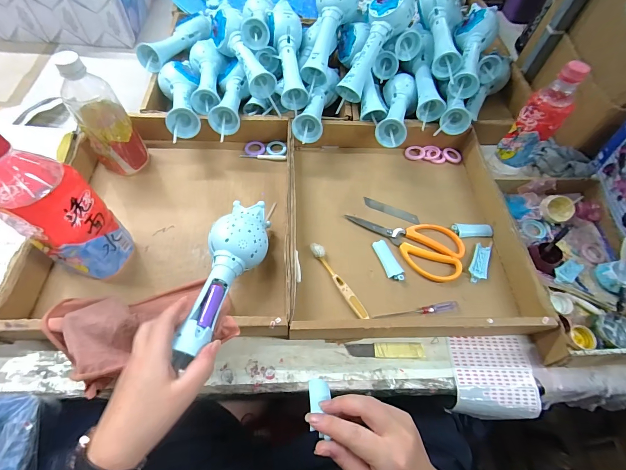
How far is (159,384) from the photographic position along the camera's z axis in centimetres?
27.5

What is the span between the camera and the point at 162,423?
10.51 inches

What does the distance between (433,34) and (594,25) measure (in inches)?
10.23

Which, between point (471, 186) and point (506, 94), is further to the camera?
point (506, 94)

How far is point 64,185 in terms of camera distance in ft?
1.083

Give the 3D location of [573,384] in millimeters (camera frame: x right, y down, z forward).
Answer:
(348, 199, 422)

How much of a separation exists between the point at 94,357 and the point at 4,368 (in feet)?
0.498

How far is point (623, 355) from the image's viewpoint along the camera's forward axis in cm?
40.0

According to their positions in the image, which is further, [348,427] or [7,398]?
[7,398]

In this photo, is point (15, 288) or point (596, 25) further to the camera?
point (596, 25)

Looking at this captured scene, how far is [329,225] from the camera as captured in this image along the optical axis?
19.94 inches

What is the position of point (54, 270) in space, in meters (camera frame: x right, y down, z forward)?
(-0.365, 0.050, 0.445)

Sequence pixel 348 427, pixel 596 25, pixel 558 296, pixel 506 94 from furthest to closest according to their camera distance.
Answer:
pixel 506 94, pixel 596 25, pixel 558 296, pixel 348 427

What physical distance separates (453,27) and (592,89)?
11.00 inches

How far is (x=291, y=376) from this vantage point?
403 millimetres

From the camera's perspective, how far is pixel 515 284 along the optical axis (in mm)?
470

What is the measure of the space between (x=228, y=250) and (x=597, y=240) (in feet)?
1.942

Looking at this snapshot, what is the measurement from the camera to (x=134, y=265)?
46.2 cm

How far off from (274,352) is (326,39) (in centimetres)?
54.6

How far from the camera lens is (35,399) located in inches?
13.53

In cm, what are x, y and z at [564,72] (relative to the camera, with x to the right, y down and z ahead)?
(35.3, -22.8, 44.2)

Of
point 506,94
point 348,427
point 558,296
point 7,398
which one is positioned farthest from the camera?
point 506,94

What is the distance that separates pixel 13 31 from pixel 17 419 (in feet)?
2.677
